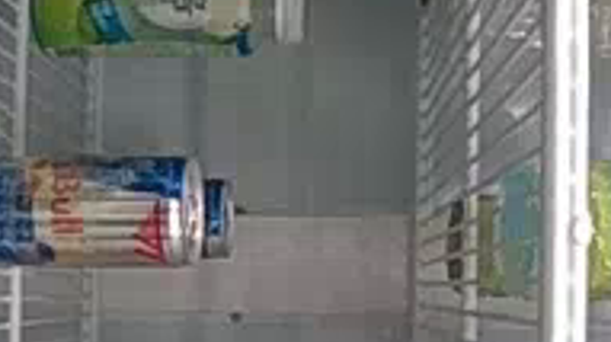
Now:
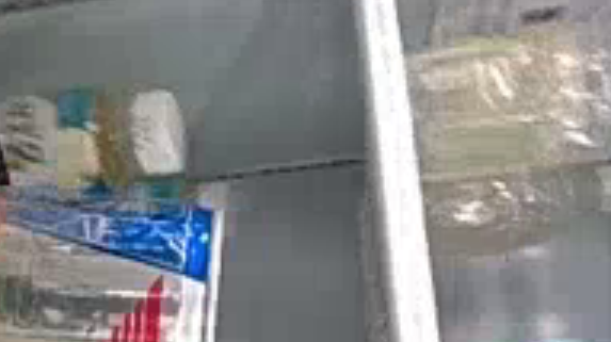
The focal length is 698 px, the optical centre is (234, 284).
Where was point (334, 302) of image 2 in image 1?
[378, 129]
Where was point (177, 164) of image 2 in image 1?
out of view
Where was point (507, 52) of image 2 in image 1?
out of view
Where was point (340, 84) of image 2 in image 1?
out of view
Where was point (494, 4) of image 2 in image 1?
out of view
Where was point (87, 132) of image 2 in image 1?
out of view
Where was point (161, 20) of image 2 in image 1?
out of view
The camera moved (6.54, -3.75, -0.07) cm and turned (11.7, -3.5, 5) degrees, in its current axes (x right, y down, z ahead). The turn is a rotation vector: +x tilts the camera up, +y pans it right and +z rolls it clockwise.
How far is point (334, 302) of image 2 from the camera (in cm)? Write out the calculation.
Match in image 1: (378, 129)
Lens distortion: small
With the camera's turn undone = (378, 129) rotated by (-11.7, 3.5, -5) degrees = (411, 259)
Shift in x = 411 − 334 = 77 px
Pixels from centre = 411 − 234 = 177 px
Depth = (focal length × move right − pixels from centre × move ahead) ÷ shift = (698 × 6.54 − 177 × (-0.07)) ÷ 77 = (4564.92 − (-12.39)) ÷ 77 = 4577.31 ÷ 77 = 59.4 cm
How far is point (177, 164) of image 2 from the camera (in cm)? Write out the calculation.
Match in image 1: out of view, so can't triangulate
Estimated depth ≈ 34.7 cm
